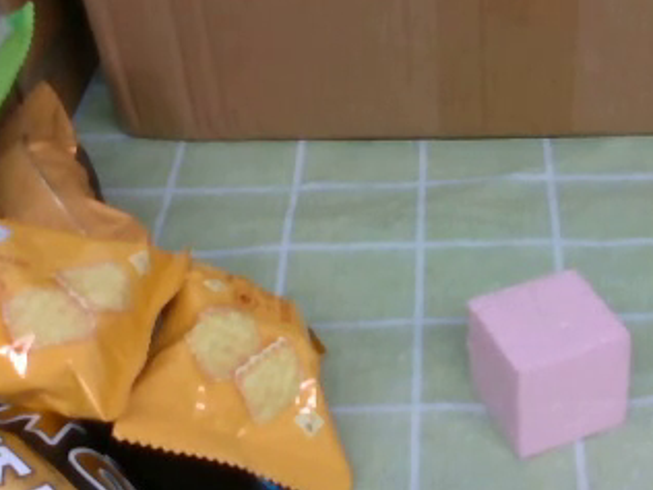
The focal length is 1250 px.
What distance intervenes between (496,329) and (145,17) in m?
0.205

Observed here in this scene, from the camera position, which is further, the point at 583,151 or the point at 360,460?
the point at 583,151

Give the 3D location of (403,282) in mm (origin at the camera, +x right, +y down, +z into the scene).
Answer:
(26, 12, 415)

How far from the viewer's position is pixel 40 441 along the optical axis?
0.326 m

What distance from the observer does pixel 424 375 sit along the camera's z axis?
0.381 metres

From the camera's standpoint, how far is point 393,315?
405mm

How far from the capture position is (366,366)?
386 millimetres

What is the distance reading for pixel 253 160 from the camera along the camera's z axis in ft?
1.578

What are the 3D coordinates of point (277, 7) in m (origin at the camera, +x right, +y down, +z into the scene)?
(-0.017, -0.086, 0.465)

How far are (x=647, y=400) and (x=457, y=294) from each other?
7.4cm

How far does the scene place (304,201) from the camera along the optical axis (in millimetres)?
456

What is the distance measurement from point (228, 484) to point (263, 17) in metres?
0.202

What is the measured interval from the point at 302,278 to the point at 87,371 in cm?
11.2

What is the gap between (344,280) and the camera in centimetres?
42.0

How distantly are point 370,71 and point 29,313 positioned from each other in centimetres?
18.5

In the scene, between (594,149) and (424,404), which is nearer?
(424,404)

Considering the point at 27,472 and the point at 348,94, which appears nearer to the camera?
the point at 27,472

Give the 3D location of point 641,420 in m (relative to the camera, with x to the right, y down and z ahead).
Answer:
(0.092, 0.051, 0.359)

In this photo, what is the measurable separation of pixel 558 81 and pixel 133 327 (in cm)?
19.9

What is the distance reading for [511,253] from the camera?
421mm

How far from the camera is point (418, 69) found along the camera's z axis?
469mm
